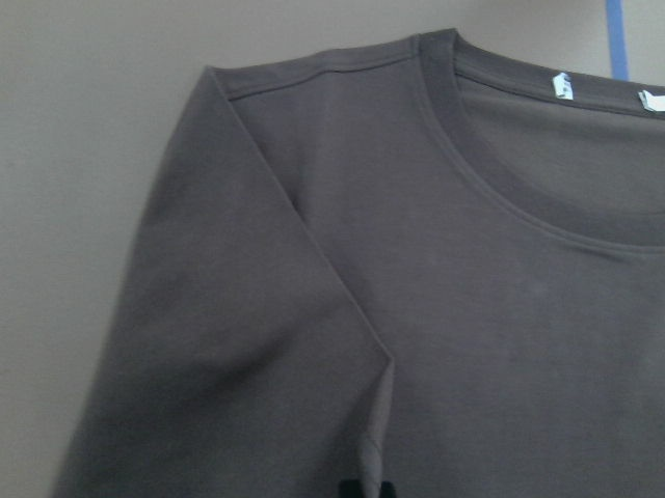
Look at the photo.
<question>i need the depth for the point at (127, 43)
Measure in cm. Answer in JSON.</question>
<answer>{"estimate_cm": 24.2}</answer>
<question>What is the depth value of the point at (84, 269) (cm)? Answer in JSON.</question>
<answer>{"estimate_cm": 20.2}</answer>
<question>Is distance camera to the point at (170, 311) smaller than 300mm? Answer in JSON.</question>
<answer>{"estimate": true}</answer>
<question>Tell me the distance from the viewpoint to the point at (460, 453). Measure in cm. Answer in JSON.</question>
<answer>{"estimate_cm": 19.2}</answer>
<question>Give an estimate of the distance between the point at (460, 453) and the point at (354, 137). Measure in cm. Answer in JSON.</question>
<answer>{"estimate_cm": 15.0}</answer>
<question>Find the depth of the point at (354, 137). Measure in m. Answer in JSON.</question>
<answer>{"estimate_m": 0.238}</answer>
